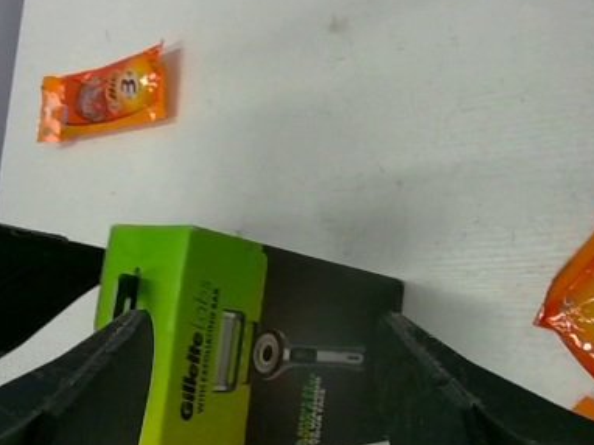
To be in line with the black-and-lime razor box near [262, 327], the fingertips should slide 0.2 cm to the right.
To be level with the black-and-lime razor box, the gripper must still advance 6.3 cm.
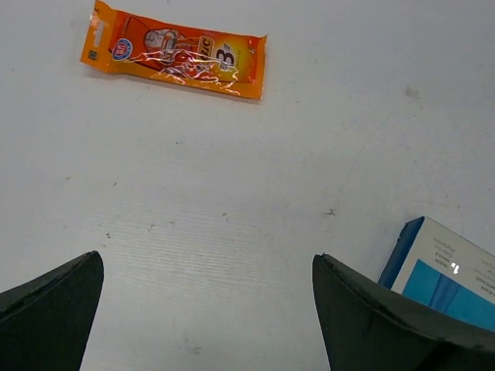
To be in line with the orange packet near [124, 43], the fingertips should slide 9.9 cm to the left.
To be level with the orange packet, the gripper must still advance 30.0 cm.
